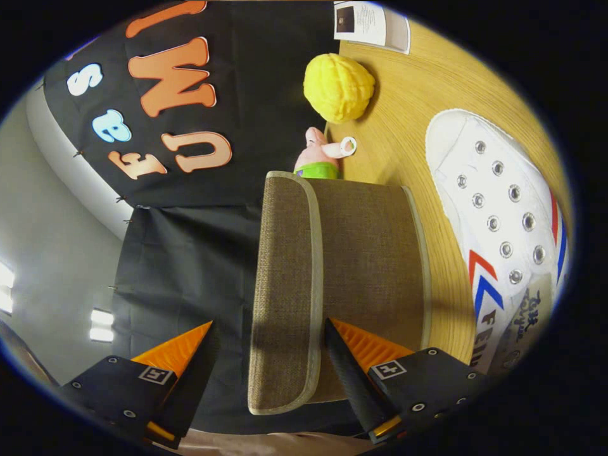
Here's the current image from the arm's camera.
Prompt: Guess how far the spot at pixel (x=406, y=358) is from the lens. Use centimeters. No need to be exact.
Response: Approx. 7 centimeters.

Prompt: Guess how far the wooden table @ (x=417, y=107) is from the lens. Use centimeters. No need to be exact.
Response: Approx. 18 centimeters.

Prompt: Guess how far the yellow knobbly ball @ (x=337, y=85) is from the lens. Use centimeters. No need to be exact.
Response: Approx. 25 centimeters.

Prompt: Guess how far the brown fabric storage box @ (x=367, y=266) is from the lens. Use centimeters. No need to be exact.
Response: Approx. 18 centimeters.

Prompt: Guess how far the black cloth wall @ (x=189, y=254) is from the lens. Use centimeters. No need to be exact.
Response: Approx. 103 centimeters.

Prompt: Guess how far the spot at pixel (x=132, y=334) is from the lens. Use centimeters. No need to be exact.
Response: Approx. 73 centimeters.

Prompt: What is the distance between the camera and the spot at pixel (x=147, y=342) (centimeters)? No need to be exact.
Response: Approx. 72 centimeters.

